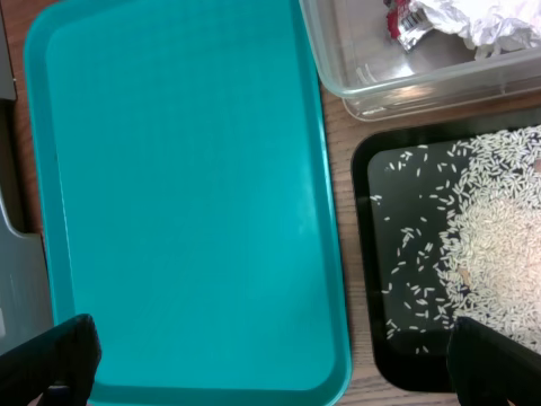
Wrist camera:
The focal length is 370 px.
To touch the white tissue wad at (498,26), the robot must shift its gripper 14 cm to the right, 8 cm up and 18 cm forward.
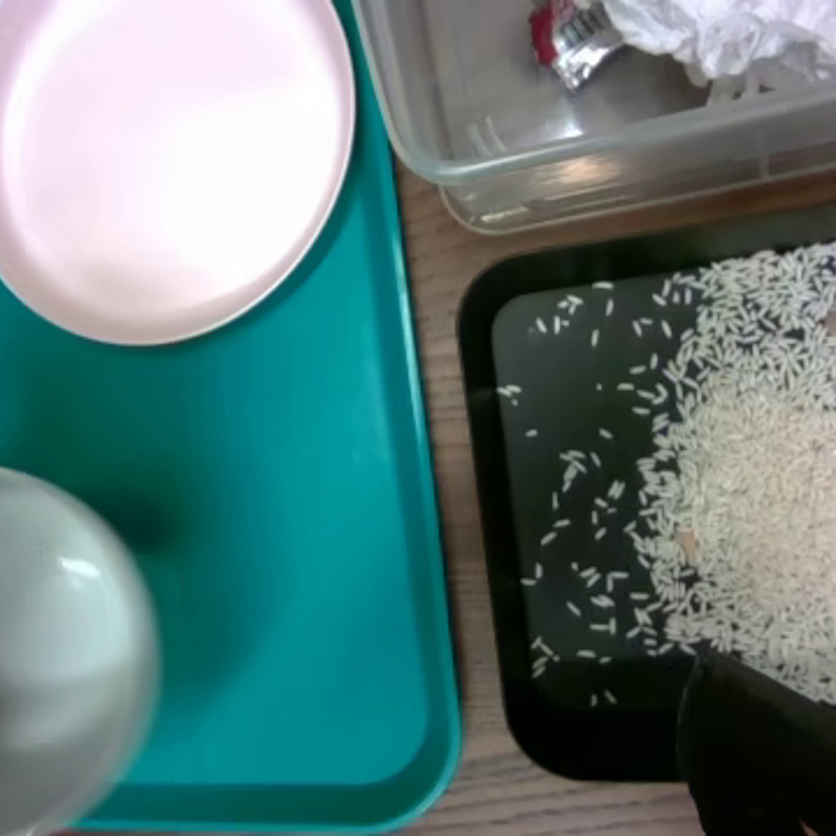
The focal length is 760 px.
To touch the white tissue wad at (748,45), the robot must shift its gripper 13 cm to the right, 8 cm up and 18 cm forward.
